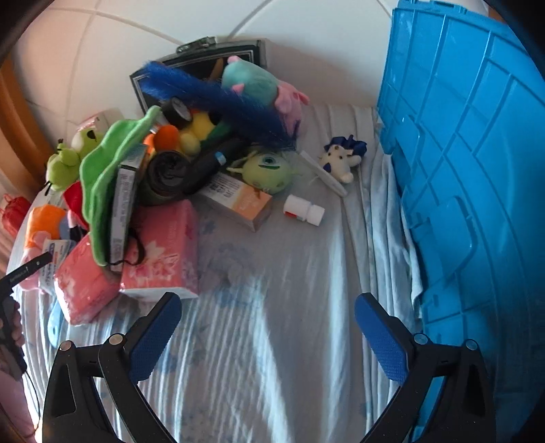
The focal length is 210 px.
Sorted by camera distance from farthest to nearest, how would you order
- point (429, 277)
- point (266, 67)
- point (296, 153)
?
point (266, 67) → point (296, 153) → point (429, 277)

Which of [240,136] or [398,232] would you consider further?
[240,136]

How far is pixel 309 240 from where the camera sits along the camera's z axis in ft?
0.855

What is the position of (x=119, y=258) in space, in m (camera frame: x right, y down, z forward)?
(-0.173, 0.030, 0.198)

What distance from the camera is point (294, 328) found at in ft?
0.685

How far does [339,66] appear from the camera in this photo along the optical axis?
1.240 ft

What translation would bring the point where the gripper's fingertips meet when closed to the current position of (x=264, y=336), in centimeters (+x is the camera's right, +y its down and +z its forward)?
(-0.6, 7.5, 7.7)

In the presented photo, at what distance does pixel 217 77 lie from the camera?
0.295 m

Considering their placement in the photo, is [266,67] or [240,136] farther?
[266,67]

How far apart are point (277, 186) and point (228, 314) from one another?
170 mm

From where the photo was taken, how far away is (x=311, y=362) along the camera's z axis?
0.187 metres

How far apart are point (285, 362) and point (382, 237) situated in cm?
18.6

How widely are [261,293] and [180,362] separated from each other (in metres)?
0.129

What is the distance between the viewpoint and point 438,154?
125mm

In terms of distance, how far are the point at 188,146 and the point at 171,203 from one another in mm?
87

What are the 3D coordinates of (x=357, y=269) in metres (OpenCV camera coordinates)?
(0.106, 0.043, 0.233)

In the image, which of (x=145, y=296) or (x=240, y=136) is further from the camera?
(x=240, y=136)

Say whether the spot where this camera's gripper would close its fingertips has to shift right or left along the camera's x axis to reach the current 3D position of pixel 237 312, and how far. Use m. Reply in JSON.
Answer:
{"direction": "left", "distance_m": 0.035}

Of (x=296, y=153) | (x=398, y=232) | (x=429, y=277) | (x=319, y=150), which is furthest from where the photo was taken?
(x=319, y=150)

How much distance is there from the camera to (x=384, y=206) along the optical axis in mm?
263

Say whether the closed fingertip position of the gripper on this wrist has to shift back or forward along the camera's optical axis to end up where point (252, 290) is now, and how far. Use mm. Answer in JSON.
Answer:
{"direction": "forward", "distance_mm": 105}

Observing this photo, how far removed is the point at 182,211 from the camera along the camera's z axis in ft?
0.782

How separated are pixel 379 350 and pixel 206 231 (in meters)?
0.249

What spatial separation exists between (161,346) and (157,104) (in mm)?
472

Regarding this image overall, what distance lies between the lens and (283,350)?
197mm

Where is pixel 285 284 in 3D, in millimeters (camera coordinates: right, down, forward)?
(20, 59, 235)

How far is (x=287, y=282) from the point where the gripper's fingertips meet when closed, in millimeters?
111
